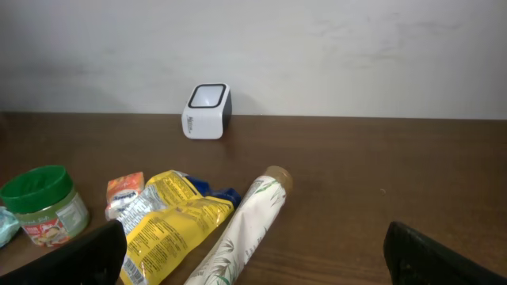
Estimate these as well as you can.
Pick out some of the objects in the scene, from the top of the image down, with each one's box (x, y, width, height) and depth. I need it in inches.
- white box-shaped device: [181, 83, 51, 56]; 20.8 in
- jar with green lid: [0, 165, 90, 82]; 11.6 in
- white floral paper roll: [185, 166, 107, 119]; 11.6 in
- yellow plastic packet: [119, 171, 121, 114]; 12.7 in
- small orange white packet: [105, 172, 39, 48]; 14.2 in

